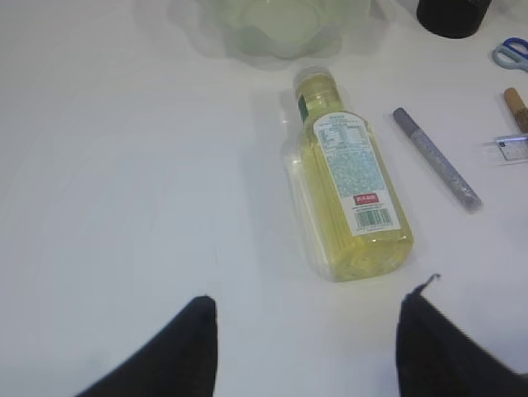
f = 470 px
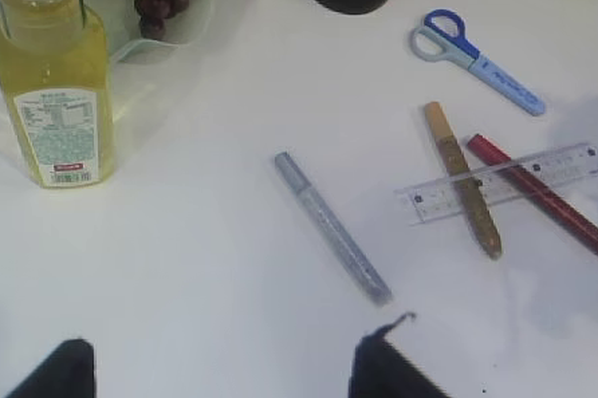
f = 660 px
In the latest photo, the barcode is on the left.
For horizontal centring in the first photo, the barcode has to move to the left.
